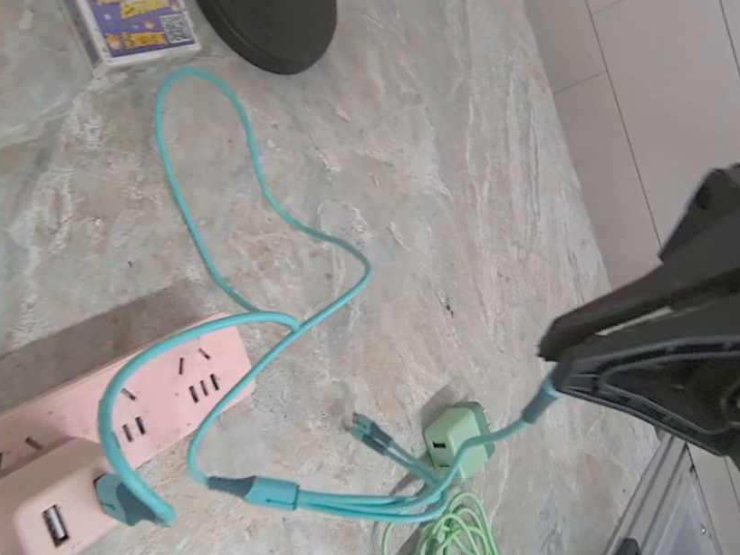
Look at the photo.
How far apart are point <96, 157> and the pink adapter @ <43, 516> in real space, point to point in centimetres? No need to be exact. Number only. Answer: 17
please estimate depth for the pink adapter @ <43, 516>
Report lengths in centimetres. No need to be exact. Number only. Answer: 20
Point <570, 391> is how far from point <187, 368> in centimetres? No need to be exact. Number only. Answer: 18
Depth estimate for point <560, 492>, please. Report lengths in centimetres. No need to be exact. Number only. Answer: 56
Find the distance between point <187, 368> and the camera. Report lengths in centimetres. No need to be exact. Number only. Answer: 29
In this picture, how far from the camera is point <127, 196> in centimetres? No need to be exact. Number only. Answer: 31
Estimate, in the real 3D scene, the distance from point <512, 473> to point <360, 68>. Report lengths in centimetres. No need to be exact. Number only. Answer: 33
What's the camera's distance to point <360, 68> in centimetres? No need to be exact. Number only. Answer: 45
